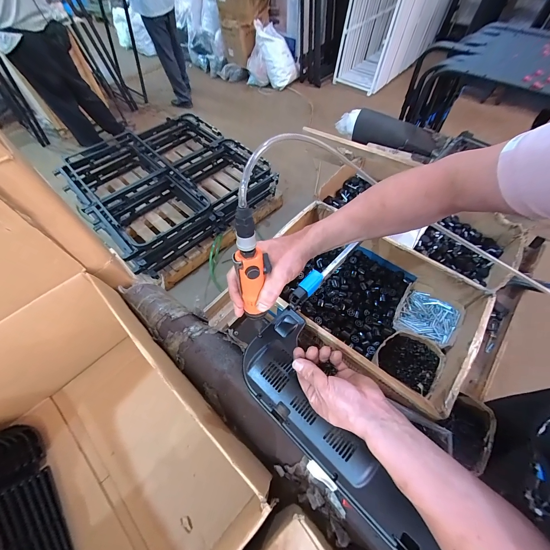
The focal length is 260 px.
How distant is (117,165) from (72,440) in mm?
2002

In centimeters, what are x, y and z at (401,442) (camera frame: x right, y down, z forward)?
(15.8, 20.9, 32.4)

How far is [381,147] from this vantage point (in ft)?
3.283

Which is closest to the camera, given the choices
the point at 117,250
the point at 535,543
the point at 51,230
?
the point at 535,543

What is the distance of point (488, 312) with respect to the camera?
0.580m

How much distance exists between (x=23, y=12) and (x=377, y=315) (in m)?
2.661

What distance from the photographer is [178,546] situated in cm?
50.8

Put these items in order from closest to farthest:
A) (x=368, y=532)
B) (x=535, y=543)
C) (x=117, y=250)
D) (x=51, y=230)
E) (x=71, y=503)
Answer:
(x=535, y=543), (x=368, y=532), (x=51, y=230), (x=71, y=503), (x=117, y=250)

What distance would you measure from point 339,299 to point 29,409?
2.747ft

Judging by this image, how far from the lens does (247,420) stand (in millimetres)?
481

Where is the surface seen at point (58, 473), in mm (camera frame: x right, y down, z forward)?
(-480, 439, 574)

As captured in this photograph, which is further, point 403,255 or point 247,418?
point 403,255

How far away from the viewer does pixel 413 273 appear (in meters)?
0.720

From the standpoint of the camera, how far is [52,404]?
2.138 ft

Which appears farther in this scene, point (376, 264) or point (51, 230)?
point (376, 264)

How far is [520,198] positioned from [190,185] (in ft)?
5.336

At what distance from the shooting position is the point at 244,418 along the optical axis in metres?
0.484

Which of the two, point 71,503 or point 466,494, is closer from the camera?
point 466,494

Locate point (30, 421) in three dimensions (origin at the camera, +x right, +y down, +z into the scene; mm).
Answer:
(-586, 351, 623)

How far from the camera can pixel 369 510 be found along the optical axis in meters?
0.371

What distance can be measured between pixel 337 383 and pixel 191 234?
1407mm

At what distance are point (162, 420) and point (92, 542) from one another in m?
0.235

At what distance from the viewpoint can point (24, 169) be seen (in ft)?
1.250
